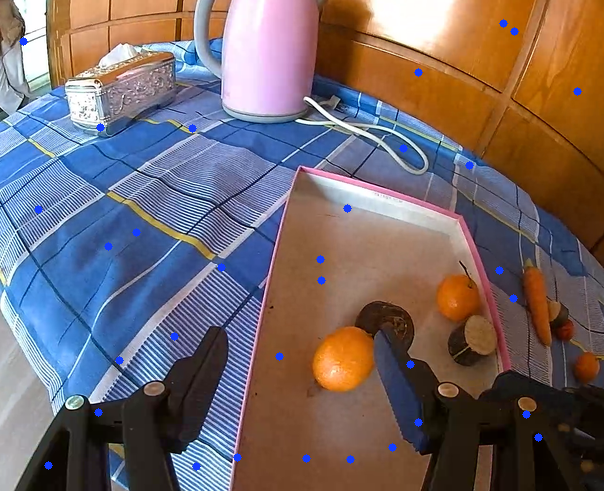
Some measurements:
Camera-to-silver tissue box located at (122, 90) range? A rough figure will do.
Measured from the camera, the silver tissue box located at (122, 90) is 13 in away.

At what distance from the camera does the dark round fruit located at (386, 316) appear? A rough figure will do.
Relative to the camera, the dark round fruit located at (386, 316) sits at a depth of 7 in.

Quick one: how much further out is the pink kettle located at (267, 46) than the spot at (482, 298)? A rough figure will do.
The additional distance from the camera to the pink kettle located at (267, 46), beyond the spot at (482, 298), is 4 in.

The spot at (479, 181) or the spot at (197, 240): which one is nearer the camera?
Of the spot at (479, 181) and the spot at (197, 240), the camera is closer to the spot at (197, 240).

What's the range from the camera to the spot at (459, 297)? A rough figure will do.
Looking through the camera, the spot at (459, 297) is about 8 in away.

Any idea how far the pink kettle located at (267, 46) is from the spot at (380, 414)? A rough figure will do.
Measured point to point, the pink kettle located at (267, 46) and the spot at (380, 414) are 17 in apart.

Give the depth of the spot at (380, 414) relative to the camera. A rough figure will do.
From where the picture was taken, the spot at (380, 414) is about 6 in away.

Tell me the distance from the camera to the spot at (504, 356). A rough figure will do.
The depth of the spot at (504, 356) is 7 in.

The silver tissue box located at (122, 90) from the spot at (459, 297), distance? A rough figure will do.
Straight-line distance, the silver tissue box located at (122, 90) to the spot at (459, 297): 19 in.

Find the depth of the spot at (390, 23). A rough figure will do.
The spot at (390, 23) has a depth from the camera of 15 in.

